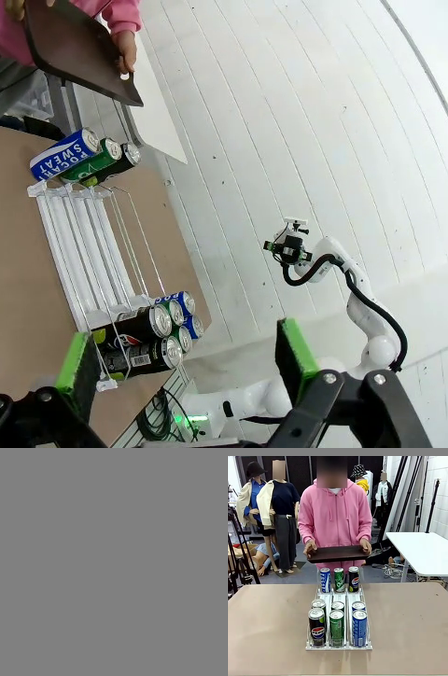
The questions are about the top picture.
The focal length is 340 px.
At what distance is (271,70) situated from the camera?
6.710 feet

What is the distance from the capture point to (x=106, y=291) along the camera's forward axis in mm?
636

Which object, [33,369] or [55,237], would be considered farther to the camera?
[55,237]

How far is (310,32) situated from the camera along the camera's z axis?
1.978 meters

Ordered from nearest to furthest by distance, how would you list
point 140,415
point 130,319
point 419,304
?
point 130,319, point 140,415, point 419,304

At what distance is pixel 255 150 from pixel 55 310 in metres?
1.780

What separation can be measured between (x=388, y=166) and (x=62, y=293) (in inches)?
78.43

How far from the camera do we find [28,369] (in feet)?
1.275

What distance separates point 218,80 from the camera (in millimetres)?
2114

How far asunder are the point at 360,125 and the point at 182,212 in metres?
1.291

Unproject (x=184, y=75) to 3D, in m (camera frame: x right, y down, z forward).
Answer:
(-0.258, -1.021, 2.159)

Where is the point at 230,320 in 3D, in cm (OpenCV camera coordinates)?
(5.1, 63.5, 217.1)

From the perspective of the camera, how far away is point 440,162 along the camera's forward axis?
6.080 feet

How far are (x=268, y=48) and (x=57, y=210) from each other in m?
1.956

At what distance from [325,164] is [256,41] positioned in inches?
37.10

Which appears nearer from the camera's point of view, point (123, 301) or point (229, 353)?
point (123, 301)

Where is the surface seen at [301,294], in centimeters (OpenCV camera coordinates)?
(48.5, 43.7, 205.5)

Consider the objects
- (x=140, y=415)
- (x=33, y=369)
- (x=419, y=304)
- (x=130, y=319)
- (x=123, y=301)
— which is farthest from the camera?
(x=419, y=304)

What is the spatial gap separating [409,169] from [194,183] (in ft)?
4.580

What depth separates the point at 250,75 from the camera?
207.3 centimetres

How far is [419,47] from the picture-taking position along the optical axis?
6.024ft

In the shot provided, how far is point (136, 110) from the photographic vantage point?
4.068 ft

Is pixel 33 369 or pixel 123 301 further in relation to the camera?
pixel 123 301
